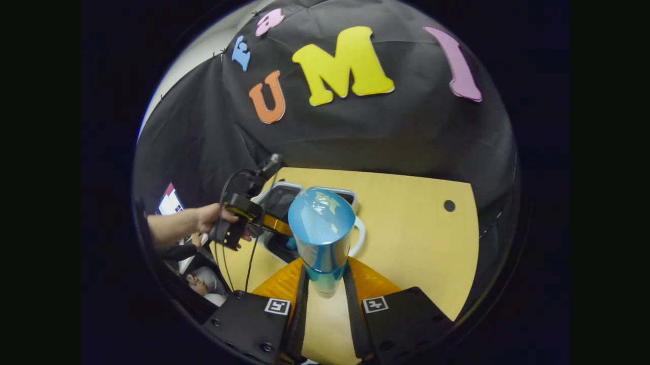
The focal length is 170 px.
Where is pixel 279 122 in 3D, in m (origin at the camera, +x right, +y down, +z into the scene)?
(-0.202, -0.397, 0.688)

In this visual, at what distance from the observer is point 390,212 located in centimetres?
53.2

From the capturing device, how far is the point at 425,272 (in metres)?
0.34

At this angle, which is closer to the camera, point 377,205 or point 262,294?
point 262,294

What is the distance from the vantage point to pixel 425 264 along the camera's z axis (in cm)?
35.6

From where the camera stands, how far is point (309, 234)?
2.85 inches

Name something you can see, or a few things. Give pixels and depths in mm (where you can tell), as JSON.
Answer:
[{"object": "suitcase", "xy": [350, 195], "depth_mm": 572}, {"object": "bottle", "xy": [322, 233], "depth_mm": 72}, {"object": "white handle", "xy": [361, 238]}, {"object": "wooden table", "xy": [405, 243], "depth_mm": 427}]

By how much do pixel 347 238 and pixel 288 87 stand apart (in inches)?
29.66

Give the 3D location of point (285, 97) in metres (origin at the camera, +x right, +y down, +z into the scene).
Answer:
(-0.160, -0.500, 0.593)

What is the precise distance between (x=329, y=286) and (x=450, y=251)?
1.401 ft

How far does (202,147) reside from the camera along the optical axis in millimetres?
783

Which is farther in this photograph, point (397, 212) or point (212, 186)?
point (212, 186)

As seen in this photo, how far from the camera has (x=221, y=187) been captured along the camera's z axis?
101.3 centimetres

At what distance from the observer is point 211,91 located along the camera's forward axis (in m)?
0.54

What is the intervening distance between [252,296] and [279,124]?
0.79 meters

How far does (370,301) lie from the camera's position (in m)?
0.07

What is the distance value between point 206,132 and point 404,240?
3.619 feet
